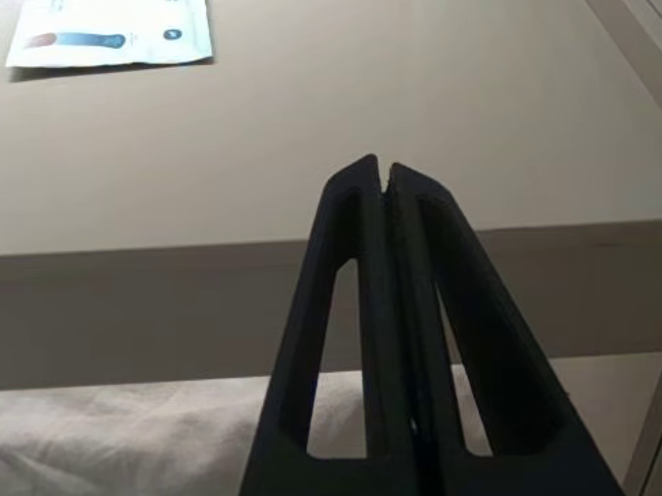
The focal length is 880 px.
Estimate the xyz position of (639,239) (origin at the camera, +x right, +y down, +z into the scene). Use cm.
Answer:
(14.8, -0.4, 43.1)

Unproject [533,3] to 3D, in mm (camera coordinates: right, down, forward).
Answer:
(136, -166, 601)

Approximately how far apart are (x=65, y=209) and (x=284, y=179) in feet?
0.357

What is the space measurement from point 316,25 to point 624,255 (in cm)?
25.6

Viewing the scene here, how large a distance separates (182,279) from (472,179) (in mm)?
152

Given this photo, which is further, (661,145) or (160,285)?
(661,145)

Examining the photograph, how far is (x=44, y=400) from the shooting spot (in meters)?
0.738

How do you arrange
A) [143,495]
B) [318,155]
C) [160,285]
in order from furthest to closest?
[143,495]
[318,155]
[160,285]

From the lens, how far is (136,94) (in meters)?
0.514

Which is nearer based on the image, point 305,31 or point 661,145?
point 661,145

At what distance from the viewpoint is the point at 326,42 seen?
0.562 meters

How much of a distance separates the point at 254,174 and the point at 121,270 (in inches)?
3.34

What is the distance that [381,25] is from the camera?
1.897 feet

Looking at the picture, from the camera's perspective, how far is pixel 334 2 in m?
0.608

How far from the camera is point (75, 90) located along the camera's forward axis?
52.0 cm

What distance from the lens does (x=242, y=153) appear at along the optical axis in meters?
0.466

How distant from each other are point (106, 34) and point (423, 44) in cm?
20.1

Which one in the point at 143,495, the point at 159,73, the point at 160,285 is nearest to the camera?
the point at 160,285

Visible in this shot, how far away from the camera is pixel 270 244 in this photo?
413mm

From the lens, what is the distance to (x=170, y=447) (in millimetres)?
715

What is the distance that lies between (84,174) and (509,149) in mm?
221

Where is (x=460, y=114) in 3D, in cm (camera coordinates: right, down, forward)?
(7.1, -7.4, 49.5)

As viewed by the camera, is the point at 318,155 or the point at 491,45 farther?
the point at 491,45
